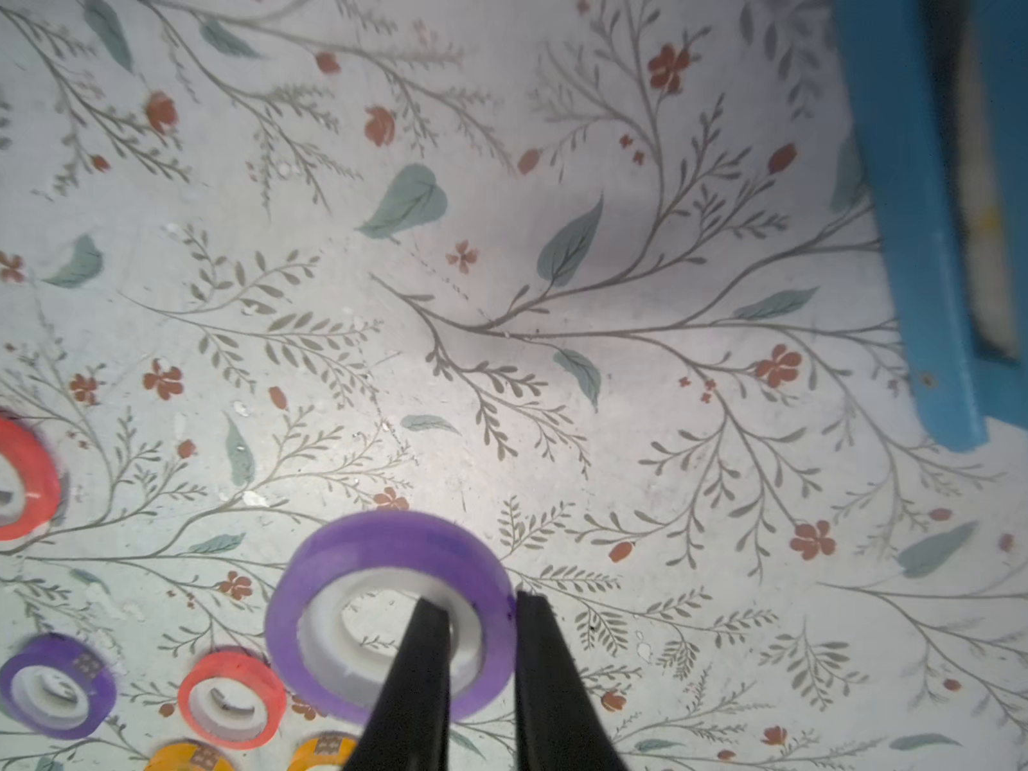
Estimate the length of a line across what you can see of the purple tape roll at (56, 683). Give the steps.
Physical size ≈ 5.3 cm
Opposite edges: (20, 651), (96, 727)
Apparent size = √((96 − 20)² + (727 − 651)²) = 107 px
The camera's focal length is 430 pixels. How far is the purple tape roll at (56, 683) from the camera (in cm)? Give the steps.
Depth = focal length × physical size ÷ apparent size = 430 × 5.3 ÷ 107 = 21.3 cm
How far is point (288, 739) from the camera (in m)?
0.233
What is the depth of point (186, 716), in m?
0.222
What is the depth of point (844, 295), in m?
0.157
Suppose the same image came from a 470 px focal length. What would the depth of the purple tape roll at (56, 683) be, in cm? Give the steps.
Depth = focal length × physical size ÷ apparent size = 470 × 5.3 ÷ 107 = 23.3 cm
